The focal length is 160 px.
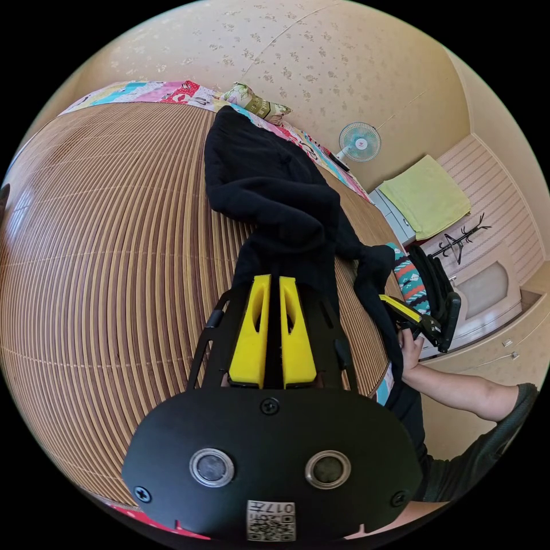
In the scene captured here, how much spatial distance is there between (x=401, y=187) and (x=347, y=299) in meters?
2.481

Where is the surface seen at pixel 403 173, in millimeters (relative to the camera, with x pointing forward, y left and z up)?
(1566, -1831, 1543)

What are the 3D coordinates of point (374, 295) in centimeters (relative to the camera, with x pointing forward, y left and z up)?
(32.7, -22.2, -3.4)

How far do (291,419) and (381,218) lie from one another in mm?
1394

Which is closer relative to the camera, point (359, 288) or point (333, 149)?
point (359, 288)

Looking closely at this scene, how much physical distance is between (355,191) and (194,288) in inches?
49.15

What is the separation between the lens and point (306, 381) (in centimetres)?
6.0

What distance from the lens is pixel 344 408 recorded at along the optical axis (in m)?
0.043

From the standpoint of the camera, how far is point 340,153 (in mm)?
1240

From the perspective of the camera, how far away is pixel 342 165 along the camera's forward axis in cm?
121.3

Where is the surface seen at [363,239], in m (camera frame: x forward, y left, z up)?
(0.548, -0.330, 0.155)

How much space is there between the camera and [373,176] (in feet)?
5.673

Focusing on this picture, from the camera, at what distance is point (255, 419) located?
42 millimetres

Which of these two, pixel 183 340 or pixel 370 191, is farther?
pixel 370 191

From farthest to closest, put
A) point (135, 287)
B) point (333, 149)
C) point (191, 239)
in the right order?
point (333, 149)
point (191, 239)
point (135, 287)

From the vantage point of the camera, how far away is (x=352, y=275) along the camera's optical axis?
13.89 inches

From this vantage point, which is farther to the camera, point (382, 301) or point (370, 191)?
point (370, 191)

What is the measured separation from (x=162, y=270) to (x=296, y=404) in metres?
0.159

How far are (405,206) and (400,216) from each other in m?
0.172

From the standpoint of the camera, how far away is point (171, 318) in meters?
0.125

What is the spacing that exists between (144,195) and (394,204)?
256.9 cm

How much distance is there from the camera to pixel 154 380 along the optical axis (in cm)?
9.3

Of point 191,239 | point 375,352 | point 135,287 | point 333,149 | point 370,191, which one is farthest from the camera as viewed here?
point 370,191
